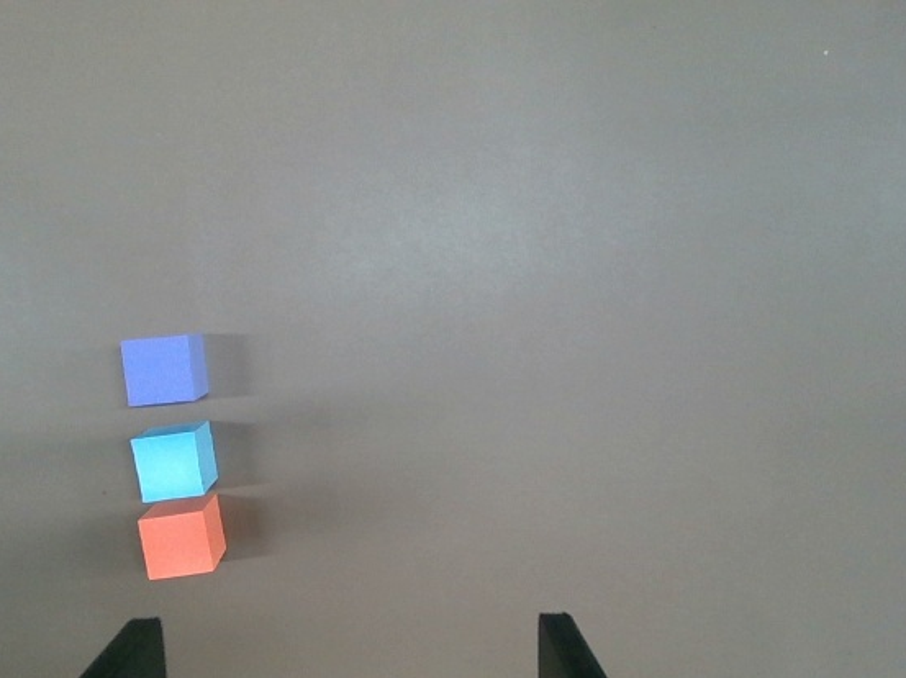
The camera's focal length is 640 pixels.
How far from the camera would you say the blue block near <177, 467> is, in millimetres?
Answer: 583
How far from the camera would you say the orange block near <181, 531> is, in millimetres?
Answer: 595
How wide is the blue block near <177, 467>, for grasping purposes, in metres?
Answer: 0.074
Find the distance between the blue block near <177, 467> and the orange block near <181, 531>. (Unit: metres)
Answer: 0.062
